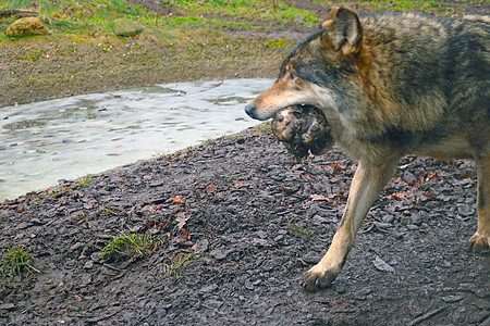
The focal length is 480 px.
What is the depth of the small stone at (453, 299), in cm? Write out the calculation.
Opposite edges: (441, 299), (462, 298)
Real size ≈ 15.2 cm
Size in pixels = √((462 - 441)² + (299 - 298)²) = 21 px
Distance = focal length × real size / size in pixels = 480 × 15.2 / 21 = 347.4 cm
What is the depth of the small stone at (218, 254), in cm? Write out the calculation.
Opposite edges: (209, 254), (226, 254)
Real size ≈ 14.7 cm
Size in pixels = 226 - 209 = 17 px
Distance = focal length × real size / size in pixels = 480 × 14.7 / 17 = 415.1 cm
